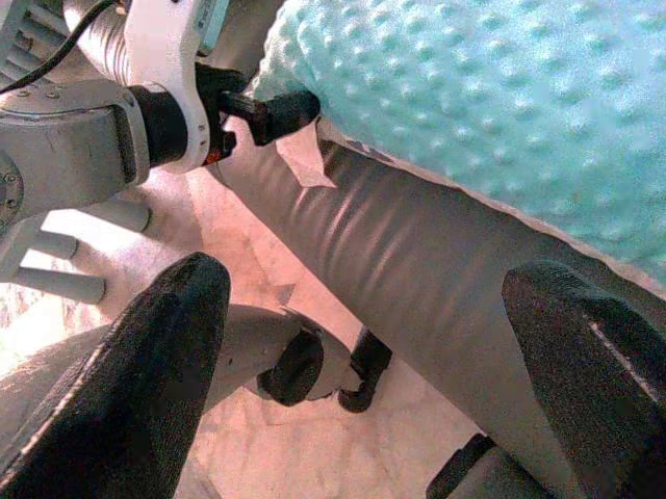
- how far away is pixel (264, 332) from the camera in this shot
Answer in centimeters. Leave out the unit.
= 42.4
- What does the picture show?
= A robot arm's gripper is at the edge of a bumpy turquoise fabric item resting on a grey surface, with two dark gripper fingers in the foreground.
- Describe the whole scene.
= A turquoise fabric item with a raised dot texture lies across the upper right, on a grey, wrinkled surface. A white and grey robot arm with a black gripper reaches in from the upper left to the fabric's edge, and more grey robot parts are visible below. Two dark gripper fingers frame the view, and a pale floor shows underneath.
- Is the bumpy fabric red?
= No, the bumpy fabric is turquoise.
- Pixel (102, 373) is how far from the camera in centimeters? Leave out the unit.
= 6.0
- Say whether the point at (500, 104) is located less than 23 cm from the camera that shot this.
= yes
